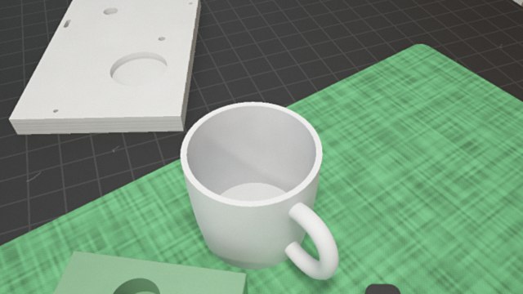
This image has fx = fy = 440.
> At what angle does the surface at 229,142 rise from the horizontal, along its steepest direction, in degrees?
approximately 88°
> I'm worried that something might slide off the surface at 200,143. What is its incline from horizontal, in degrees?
approximately 89°
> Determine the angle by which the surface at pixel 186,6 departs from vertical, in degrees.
approximately 89°
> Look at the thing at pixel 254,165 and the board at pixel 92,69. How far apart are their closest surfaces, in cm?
approximately 7.0cm
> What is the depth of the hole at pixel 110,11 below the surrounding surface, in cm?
approximately 0.7cm
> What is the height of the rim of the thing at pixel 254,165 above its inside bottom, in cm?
approximately 7.1cm
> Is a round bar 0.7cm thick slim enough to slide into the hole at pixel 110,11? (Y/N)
Y
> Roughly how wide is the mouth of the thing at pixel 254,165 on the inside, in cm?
approximately 7.2cm
